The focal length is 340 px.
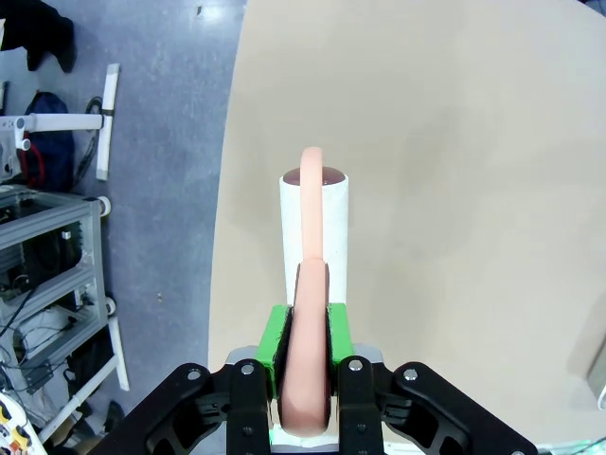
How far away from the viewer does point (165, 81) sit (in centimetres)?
117.4

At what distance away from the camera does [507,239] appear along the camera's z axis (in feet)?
1.03

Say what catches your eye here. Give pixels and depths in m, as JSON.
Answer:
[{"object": "lint roller", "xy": [313, 228], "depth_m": 0.186}]

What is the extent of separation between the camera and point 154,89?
3.898 ft

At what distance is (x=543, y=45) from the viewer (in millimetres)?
259

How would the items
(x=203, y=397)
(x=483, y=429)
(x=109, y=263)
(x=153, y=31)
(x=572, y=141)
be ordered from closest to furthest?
1. (x=483, y=429)
2. (x=203, y=397)
3. (x=572, y=141)
4. (x=153, y=31)
5. (x=109, y=263)

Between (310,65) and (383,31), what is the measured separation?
0.08 metres

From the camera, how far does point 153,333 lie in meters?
1.46

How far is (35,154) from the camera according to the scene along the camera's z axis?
3.686 feet

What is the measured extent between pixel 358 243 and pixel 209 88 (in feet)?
3.48

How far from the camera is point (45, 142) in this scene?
1.14m

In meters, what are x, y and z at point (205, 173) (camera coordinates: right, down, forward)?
(-0.359, -0.221, 1.240)

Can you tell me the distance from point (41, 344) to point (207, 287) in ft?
2.90

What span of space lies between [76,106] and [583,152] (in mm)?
1721

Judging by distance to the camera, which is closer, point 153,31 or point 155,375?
point 153,31

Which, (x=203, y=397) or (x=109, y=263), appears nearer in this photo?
(x=203, y=397)

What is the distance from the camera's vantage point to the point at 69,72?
1218 mm

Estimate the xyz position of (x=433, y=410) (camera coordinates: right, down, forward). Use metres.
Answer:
(0.038, 0.052, 0.086)
